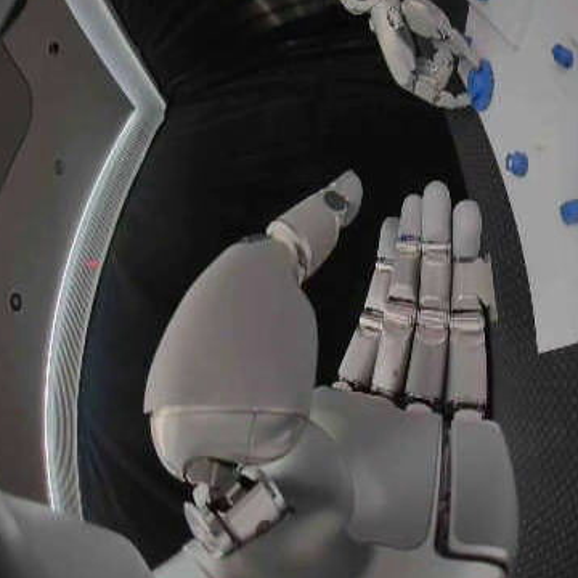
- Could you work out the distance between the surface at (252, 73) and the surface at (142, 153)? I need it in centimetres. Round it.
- 87 centimetres.
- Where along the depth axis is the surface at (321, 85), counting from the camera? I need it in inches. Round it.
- 37 inches.
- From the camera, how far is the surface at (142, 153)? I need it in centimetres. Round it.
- 121 centimetres.
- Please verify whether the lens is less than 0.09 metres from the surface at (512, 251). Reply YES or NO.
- NO.
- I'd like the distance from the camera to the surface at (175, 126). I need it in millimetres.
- 1265 millimetres.
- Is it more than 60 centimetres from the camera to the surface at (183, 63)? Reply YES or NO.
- YES.
